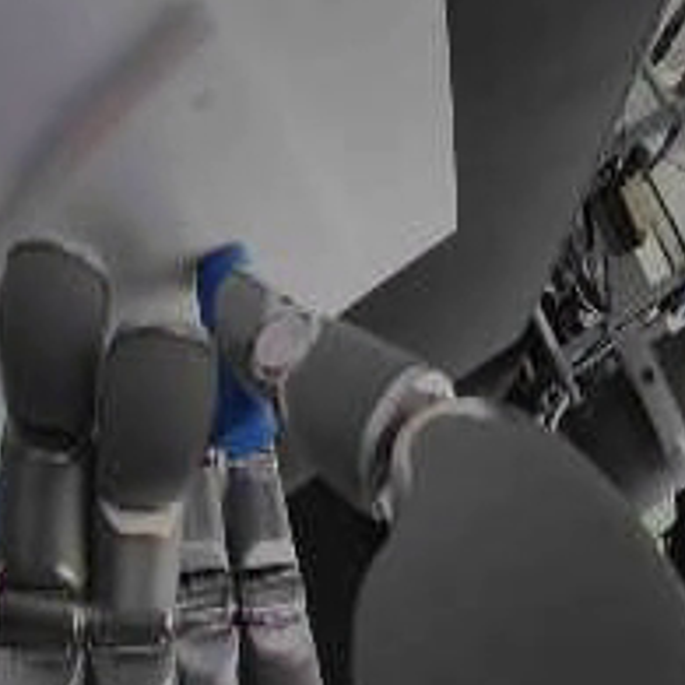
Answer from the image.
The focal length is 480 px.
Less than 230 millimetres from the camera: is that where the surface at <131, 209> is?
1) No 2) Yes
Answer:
2
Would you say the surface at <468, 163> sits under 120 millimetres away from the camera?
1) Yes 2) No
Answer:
2
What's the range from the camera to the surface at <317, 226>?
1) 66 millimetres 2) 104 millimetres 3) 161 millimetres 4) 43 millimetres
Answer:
3
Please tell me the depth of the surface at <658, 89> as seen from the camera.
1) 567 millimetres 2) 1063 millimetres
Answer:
2
